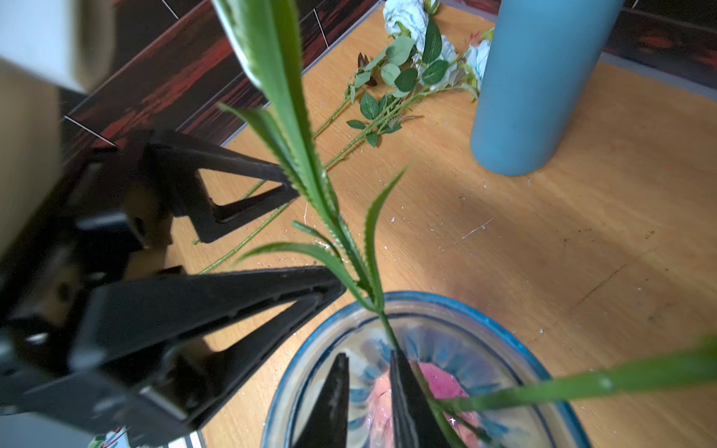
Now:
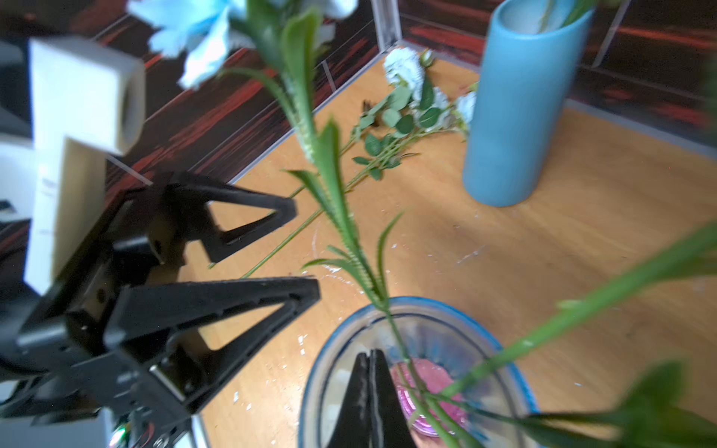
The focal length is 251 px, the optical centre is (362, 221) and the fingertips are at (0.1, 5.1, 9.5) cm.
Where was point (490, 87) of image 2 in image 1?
[507, 36]
